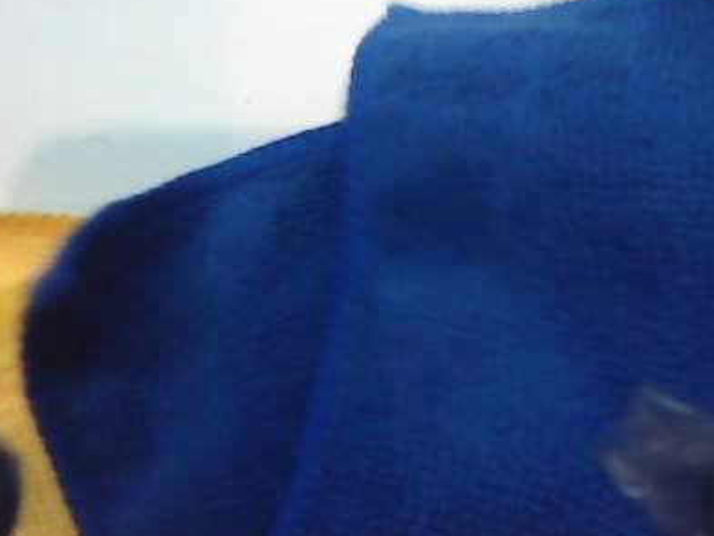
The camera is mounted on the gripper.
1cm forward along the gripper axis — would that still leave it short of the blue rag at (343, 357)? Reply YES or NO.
YES.
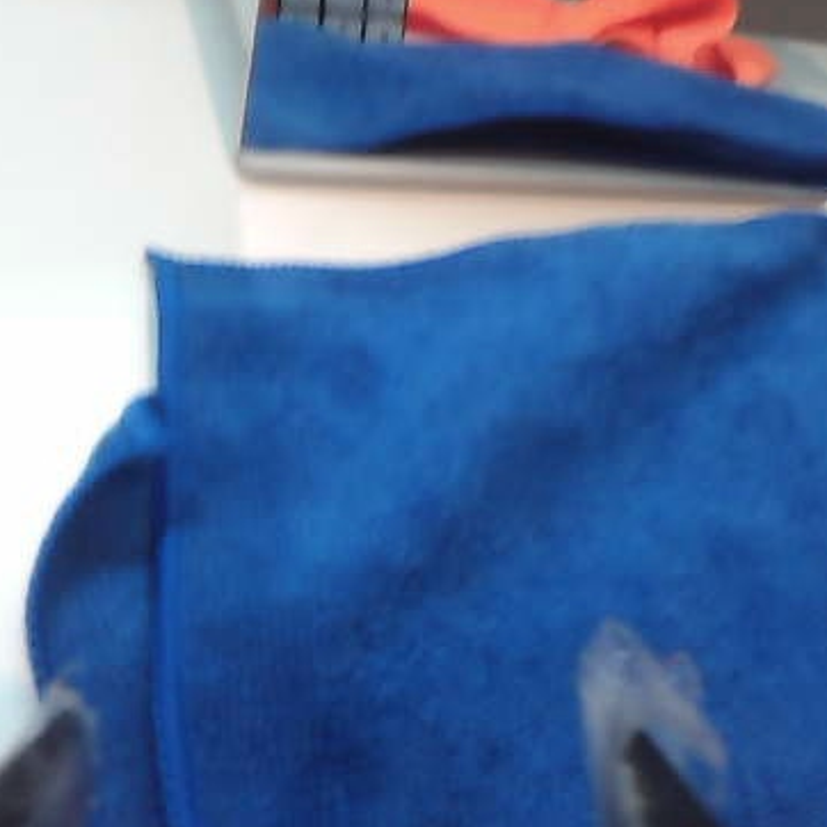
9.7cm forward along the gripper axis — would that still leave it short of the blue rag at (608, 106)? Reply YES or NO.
YES.
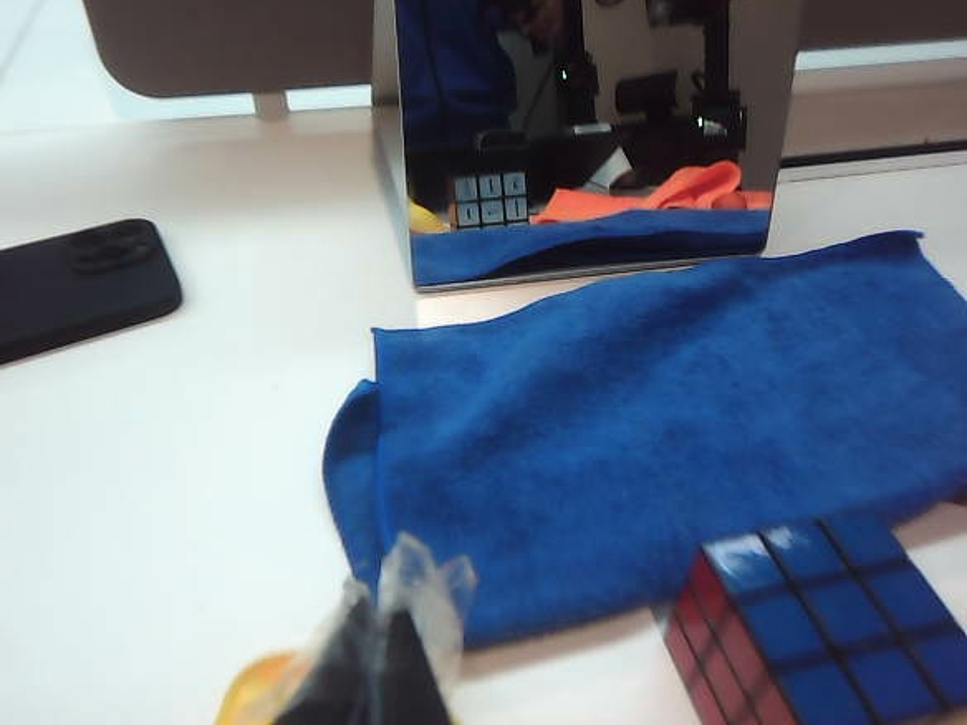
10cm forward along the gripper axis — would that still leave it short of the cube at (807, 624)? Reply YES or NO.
NO.
